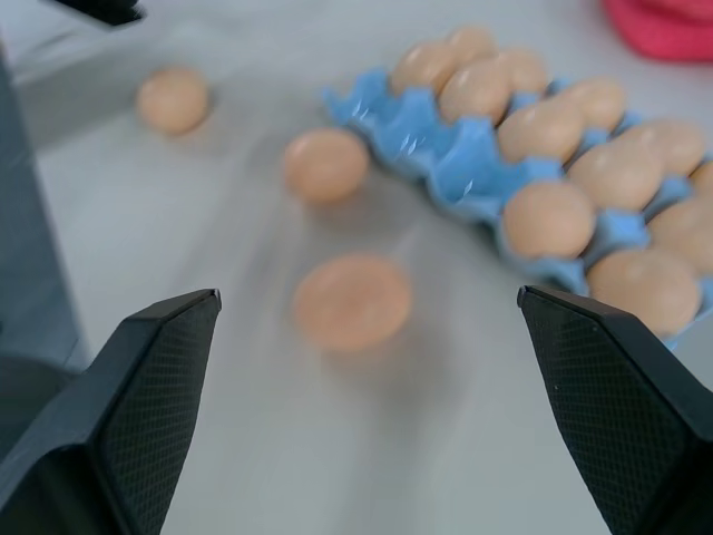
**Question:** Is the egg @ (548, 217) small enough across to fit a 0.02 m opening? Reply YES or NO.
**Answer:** NO

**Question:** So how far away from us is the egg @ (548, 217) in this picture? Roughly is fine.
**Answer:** 0.20 m

